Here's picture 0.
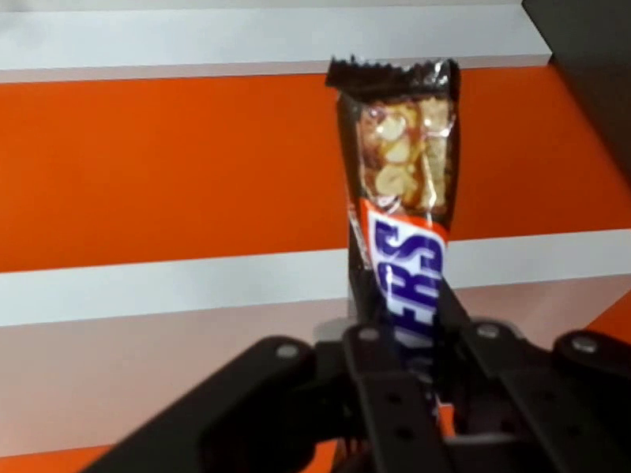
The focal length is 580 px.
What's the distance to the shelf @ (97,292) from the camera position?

24.5 cm

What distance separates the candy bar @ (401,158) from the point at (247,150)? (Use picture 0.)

45.5 cm

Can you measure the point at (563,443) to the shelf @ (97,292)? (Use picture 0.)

20.5 cm

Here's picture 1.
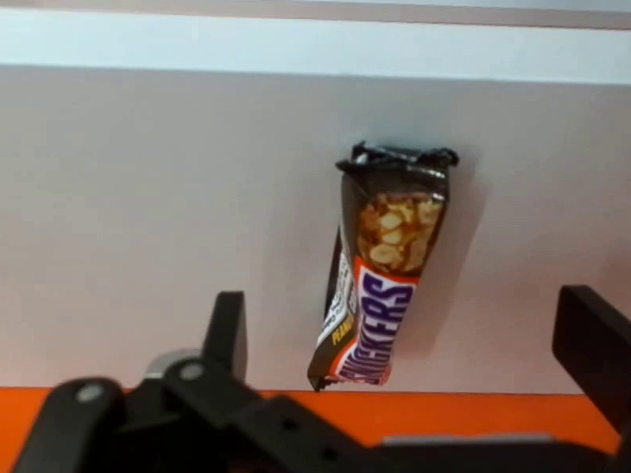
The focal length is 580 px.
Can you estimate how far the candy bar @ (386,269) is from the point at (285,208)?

3.9 cm

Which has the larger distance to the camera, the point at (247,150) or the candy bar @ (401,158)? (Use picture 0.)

the point at (247,150)

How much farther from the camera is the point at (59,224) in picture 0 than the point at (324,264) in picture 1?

29.5 cm

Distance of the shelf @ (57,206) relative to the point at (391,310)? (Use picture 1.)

11.4 cm

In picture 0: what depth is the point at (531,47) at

70.8 cm

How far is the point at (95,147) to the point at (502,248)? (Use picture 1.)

14.0 cm

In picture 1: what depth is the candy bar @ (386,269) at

17.8 cm

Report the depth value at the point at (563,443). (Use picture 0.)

8.8 cm

